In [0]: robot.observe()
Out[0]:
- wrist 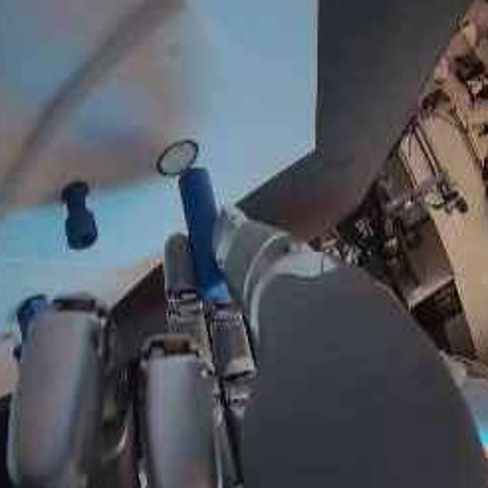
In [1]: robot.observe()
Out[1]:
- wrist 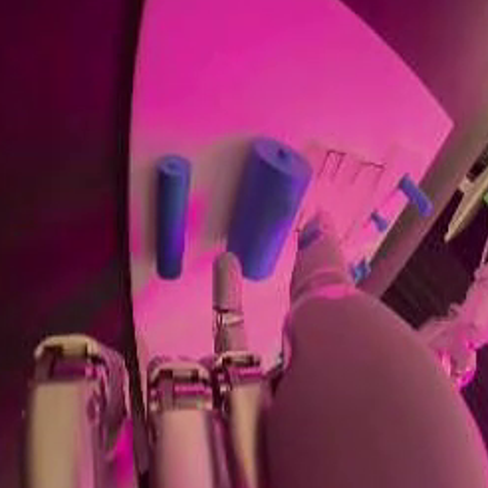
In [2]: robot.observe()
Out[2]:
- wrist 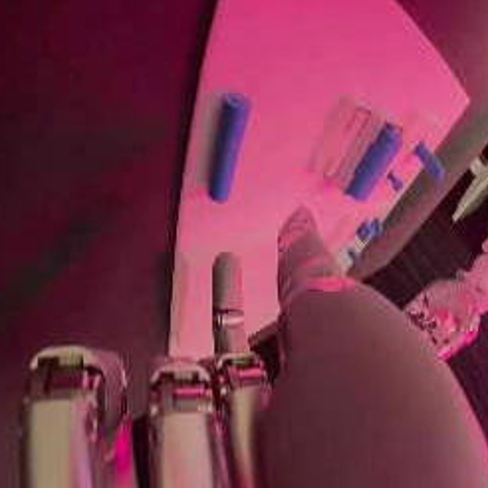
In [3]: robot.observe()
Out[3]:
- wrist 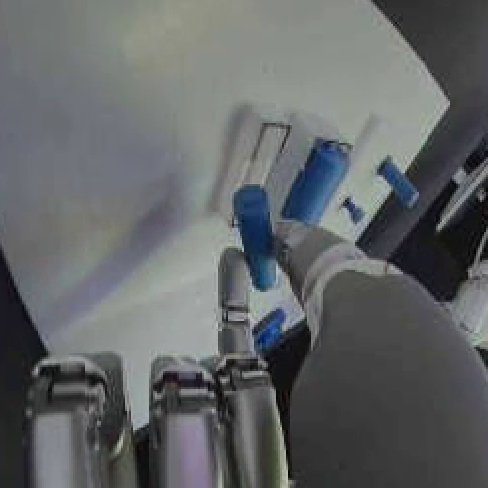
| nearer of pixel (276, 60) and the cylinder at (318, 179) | pixel (276, 60) |
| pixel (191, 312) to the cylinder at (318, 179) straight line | 12.4 centimeters |
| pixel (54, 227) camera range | 10.0 centimeters |
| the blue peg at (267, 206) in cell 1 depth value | 13.3 centimeters |
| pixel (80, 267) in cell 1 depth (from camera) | 11.7 centimeters |
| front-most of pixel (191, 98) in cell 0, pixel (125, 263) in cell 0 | pixel (191, 98) in cell 0 |
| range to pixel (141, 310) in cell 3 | 16.8 centimeters |
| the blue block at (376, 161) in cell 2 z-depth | 20.6 centimeters |
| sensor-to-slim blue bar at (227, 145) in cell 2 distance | 13.8 centimeters |
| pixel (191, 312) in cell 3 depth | 20.7 centimeters |
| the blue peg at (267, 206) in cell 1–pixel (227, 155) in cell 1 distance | 2.9 centimeters |
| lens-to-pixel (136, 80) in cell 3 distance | 9.1 centimeters |
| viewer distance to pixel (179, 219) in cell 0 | 19.2 centimeters |
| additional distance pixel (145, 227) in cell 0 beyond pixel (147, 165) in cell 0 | 4.8 centimeters |
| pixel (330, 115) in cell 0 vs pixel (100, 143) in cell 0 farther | pixel (330, 115) in cell 0 |
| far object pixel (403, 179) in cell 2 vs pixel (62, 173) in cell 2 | pixel (403, 179) in cell 2 |
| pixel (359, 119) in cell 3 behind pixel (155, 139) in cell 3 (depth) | 7.2 centimeters |
